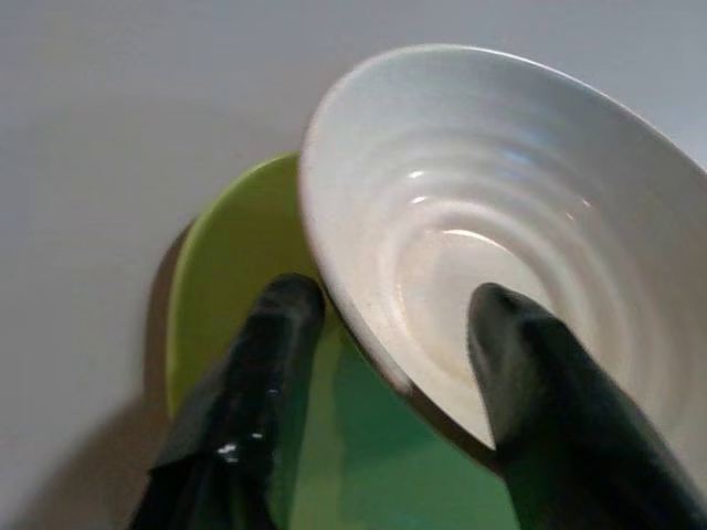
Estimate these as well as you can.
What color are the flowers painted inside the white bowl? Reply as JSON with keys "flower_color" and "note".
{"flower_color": null, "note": "No flowers are painted inside the white bowl; it's plain with concentric ridges."}

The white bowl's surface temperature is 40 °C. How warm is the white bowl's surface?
40 °C

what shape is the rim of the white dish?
Round

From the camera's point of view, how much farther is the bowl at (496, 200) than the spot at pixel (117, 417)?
The bowl at (496, 200) is farther by 2.6 inches.

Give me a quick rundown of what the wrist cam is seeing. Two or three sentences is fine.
Two dark gripper fingers are at the bottom of the frame, one on either side of the rim of a tilted white bowl. Below the bowl is a green dish, sitting on a plain pale surface. Nothing else is in view apart from some shadow on the left.

